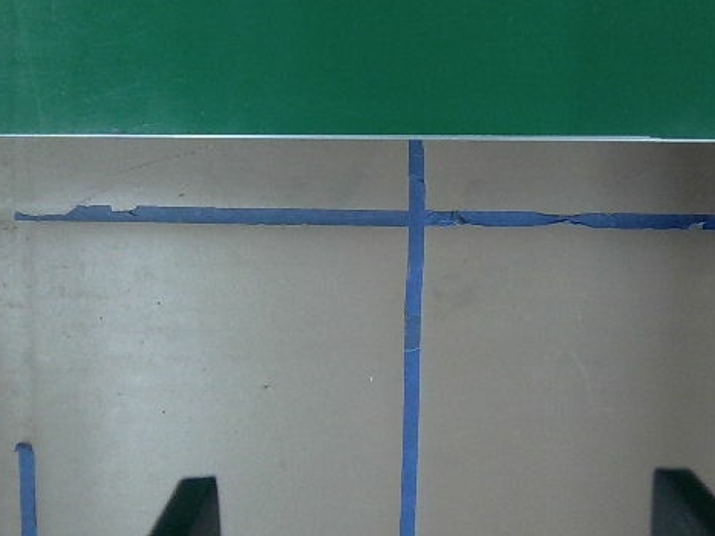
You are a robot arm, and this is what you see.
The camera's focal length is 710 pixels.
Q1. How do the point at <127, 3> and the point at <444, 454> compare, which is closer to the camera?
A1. The point at <127, 3>

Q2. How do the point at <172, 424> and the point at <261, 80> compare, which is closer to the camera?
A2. The point at <261, 80>

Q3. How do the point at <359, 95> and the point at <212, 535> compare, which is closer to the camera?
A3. The point at <212, 535>

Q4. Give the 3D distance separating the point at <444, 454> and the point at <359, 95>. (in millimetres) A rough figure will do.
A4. 241 millimetres

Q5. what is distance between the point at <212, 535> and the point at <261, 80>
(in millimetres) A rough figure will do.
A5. 263 millimetres

